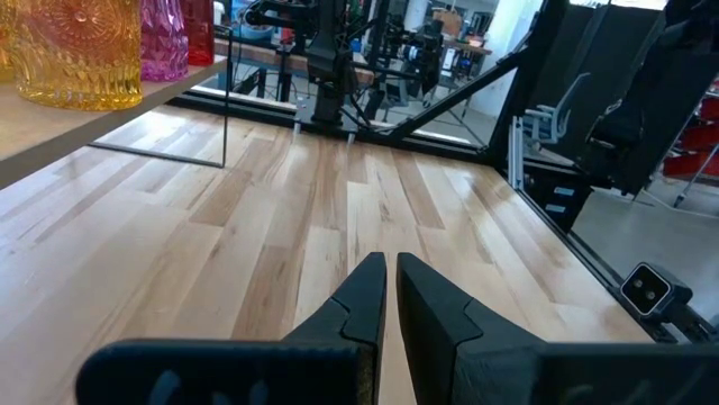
Could you estimate how far the spot at pixel (380, 132) is from the camera? Tell me briefly. -> 74.3 cm from the camera.
Would you say the spot at pixel (187, 118) lies more than 30 cm from where the camera is? -> yep
Give the depth of the spot at pixel (260, 299) relative to the camera. Tell me briefly. -> I'd say 30.4 cm.
The spot at pixel (380, 132) is how far from the spot at pixel (187, 118)? Tell me briefly. -> About 36.2 cm.
Which is nearest the camera out of the spot at pixel (542, 249) and the spot at pixel (82, 105)? Tell me briefly. -> The spot at pixel (82, 105) is in front.
From where the camera stands, is the spot at pixel (636, 260) or the spot at pixel (525, 351) closer? Tell me briefly. -> The spot at pixel (525, 351) sits closer.
What's the straight distance from the spot at pixel (525, 351) over to the spot at pixel (636, 260)? Tell me briefly. -> I get 328.3 cm.
